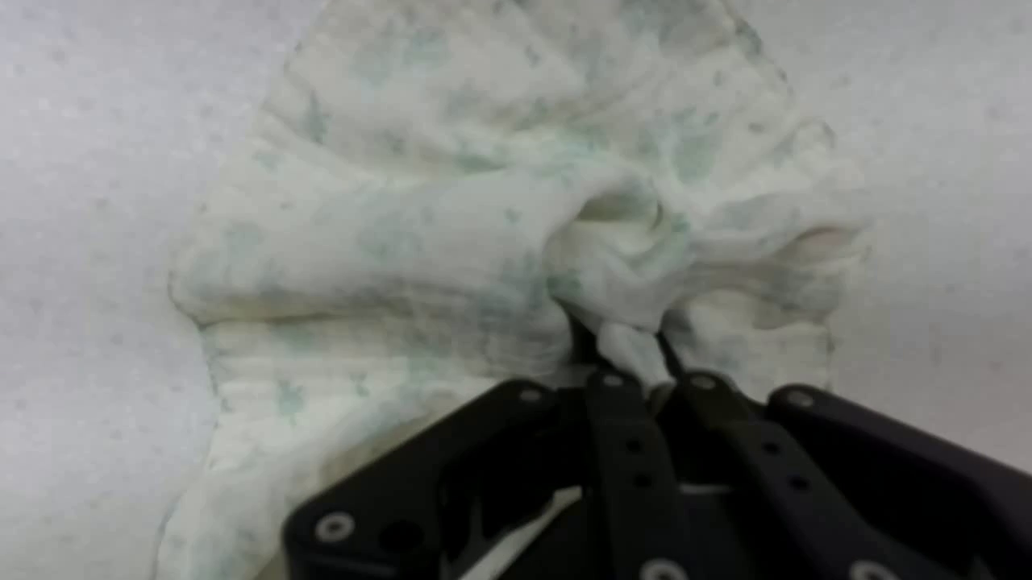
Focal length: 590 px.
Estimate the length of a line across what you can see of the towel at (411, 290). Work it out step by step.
Real span ≈ 18.2 cm
Edges: (169, 290), (843, 290)
Apparent span = 843 - 169 = 674 px
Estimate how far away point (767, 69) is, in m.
0.151
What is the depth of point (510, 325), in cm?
14.5
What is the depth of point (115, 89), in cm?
14.5
